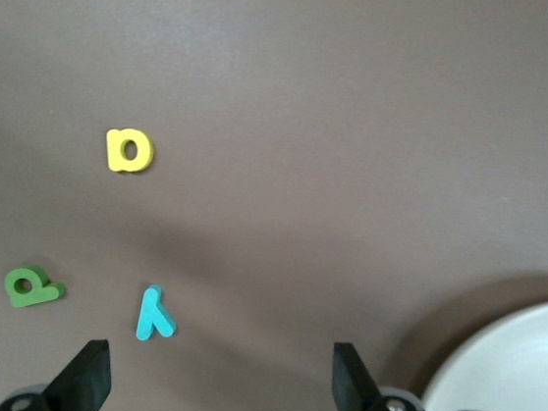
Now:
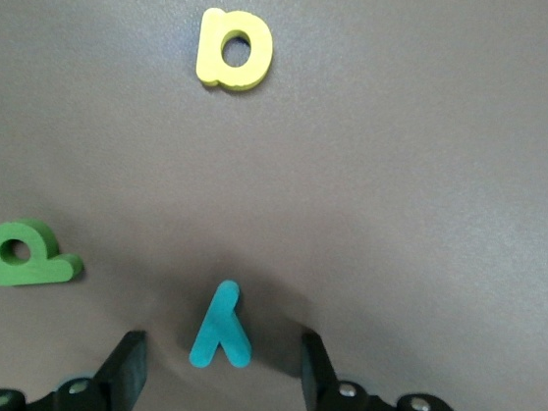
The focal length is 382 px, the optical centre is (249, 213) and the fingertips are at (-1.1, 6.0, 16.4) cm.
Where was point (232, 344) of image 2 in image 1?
[160, 323]
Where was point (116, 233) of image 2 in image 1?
[81, 265]
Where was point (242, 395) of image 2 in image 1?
[175, 354]
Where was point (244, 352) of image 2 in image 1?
[169, 326]
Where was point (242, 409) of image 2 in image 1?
[177, 363]
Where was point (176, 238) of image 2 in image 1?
[118, 262]
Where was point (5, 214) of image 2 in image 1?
[14, 263]
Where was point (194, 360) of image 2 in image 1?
[139, 336]
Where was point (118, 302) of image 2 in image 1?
[90, 308]
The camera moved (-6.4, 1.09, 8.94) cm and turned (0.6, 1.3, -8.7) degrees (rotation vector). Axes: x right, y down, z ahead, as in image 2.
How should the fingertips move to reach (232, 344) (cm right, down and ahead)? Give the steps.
In image 1: (160, 323)
Lens distortion: small
Without the rotation = (160, 323) rotated by (-0.6, -1.3, 8.7) degrees = (134, 312)
Parallax in x = 134 - 232 = -98 px
Pixels from centre = 134 - 249 = -115 px
Depth = (focal length * move right - pixels from centre * move ahead) / parallax = (382 * (-6.4) - (-115) * 8.94) / (-98) = (-2444.8 - (-1028.1)) / (-98) = -1416.7 / (-98) = 14.5 cm
Right of the camera = (x - centre x) * depth / focal length = (232 - 249) * 14.5 / 382 = -0.6 cm
Down from the camera = (y - centre y) * depth / focal length = (344 - 213) * 14.5 / 382 = 5.0 cm
From the fingertips = (right, down, depth) - fingertips = (-0.6, 5.0, 14.5) - (-1.1, 6.0, 16.4) = (0.5, -1.0, -1.9) cm
If I closed now, would that point be between the fingertips? maybe
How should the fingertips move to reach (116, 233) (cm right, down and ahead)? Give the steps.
In image 1: (81, 265)
Lens distortion: small
Without the rotation = (81, 265) rotated by (-0.6, -1.3, 8.7) degrees = (64, 243)
Parallax in x = 64 - 116 = -52 px
Pixels from centre = 64 - 249 = -185 px
Depth = (focal length * move right - pixels from centre * move ahead) / parallax = (382 * (-6.4) - (-185) * 8.94) / (-52) = (-2444.8 - (-1653.9)) / (-52) = -790.9 / (-52) = 15.2 cm
Right of the camera = (x - centre x) * depth / focal length = (116 - 249) * 15.2 / 382 = -5.3 cm
Down from the camera = (y - centre y) * depth / focal length = (233 - 213) * 15.2 / 382 = 0.8 cm
From the fingertips = (right, down, depth) - fingertips = (-5.3, 0.8, 15.2) - (-1.1, 6.0, 16.4) = (-4.2, -5.2, -1.2) cm
If I closed now, would that point be between the fingertips? no
